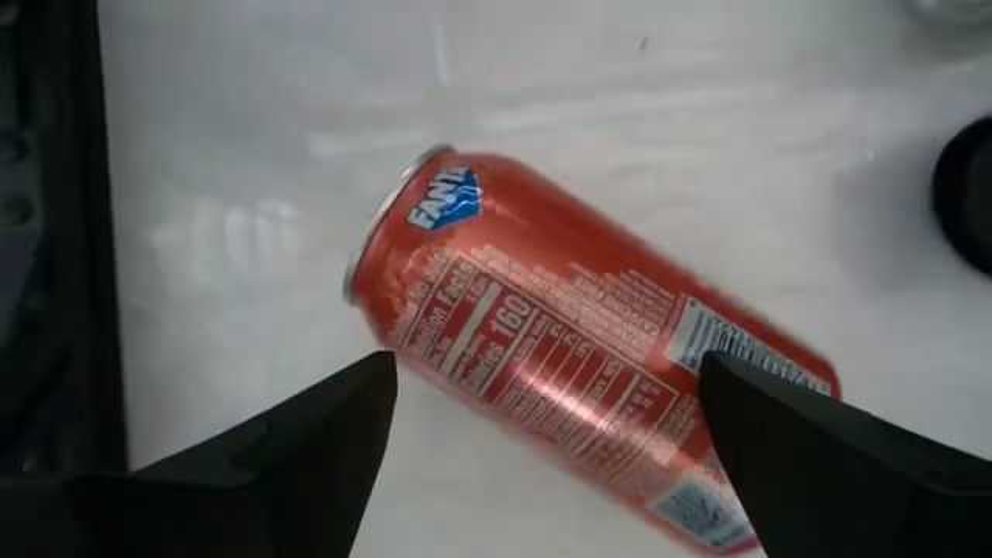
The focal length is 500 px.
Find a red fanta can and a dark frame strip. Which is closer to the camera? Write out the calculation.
Red fanta can: pixel (580, 343), depth ≈ 10.9 cm
Dark frame strip: pixel (45, 233), depth ≈ 17.8 cm
Depths: 10.9 < 17.8
Closer to the camera: red fanta can
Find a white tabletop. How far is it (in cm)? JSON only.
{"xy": [281, 140], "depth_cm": 18.9}
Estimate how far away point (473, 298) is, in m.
0.109
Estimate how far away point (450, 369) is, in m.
0.116
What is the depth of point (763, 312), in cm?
18.0
